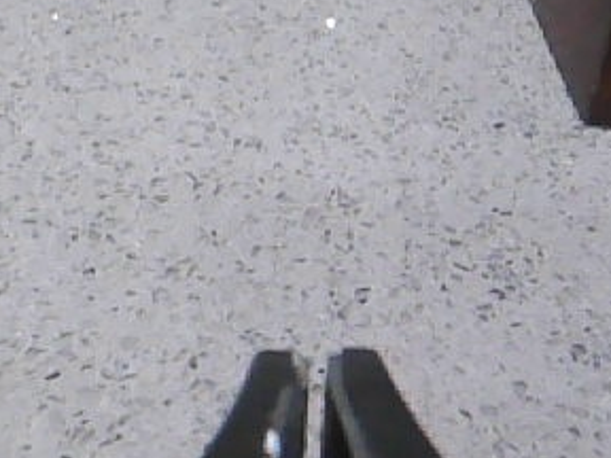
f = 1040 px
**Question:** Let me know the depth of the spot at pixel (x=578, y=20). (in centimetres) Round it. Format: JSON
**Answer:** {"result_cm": 27}

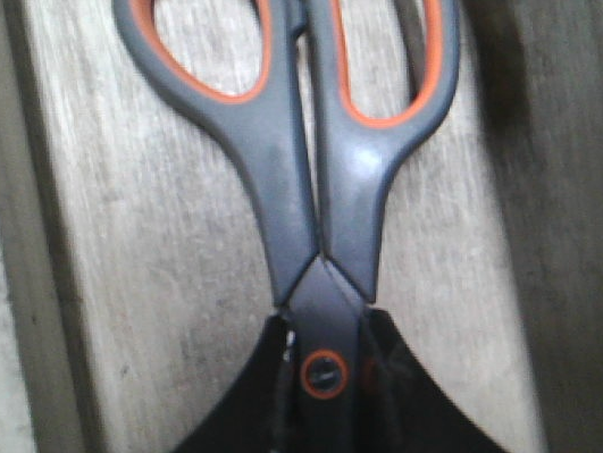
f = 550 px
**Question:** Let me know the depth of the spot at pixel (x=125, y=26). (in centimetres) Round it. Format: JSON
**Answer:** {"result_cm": 12}

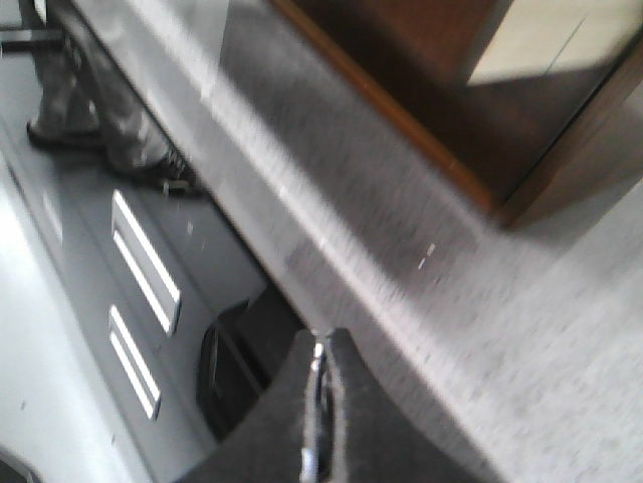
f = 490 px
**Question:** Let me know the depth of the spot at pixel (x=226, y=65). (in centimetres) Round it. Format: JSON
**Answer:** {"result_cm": 35}

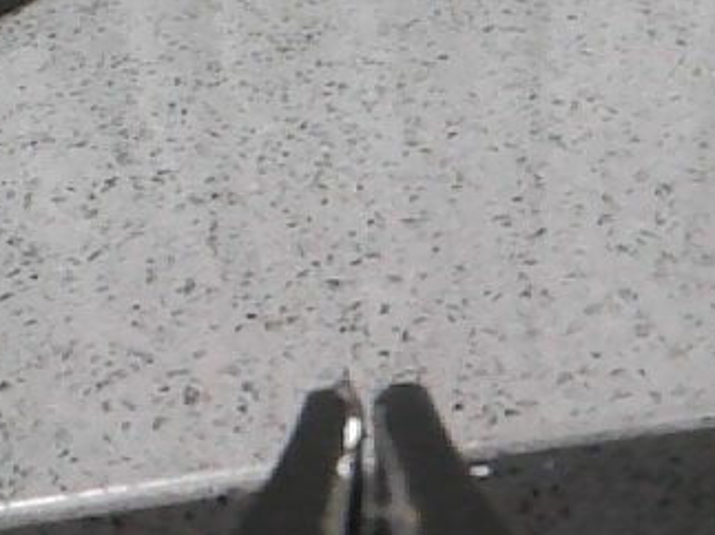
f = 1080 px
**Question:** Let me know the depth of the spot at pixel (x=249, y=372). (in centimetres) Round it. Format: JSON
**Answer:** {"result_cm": 18}

